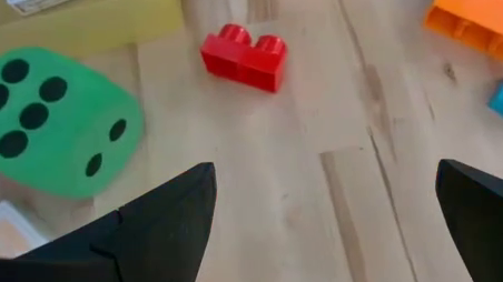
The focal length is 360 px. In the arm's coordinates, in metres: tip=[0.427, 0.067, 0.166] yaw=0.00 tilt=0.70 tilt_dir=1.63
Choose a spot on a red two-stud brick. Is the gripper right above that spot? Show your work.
Red two-stud brick: pixel (244, 57)
Where the gripper would land: (326, 221)
Offset right in the picture ~ -0.061 m
Offset up in the picture ~ 0.119 m
Picture right, in the arm's axes = (cos(yaw), sin(yaw)) = (cos(0.00), sin(0.00)) = (1.000, 0.000)
Picture up, in the arm's axes = (-sin(yaw), cos(yaw)) = (0.000, 1.000)
Move = offset right * picture right + offset up * picture up = -0.061 * (1.000, 0.000) + 0.119 * (0.000, 1.000) = (-0.061, 0.119) m
Target = tip + move = (0.427, 0.067) + (-0.061, 0.119) = (0.366, 0.186) m
Distance to move = sqrt((-0.061)**2 + 0.119**2) = 0.134 m
Lined up (within 0.02 m)? 0.134 >= 0.02, so no
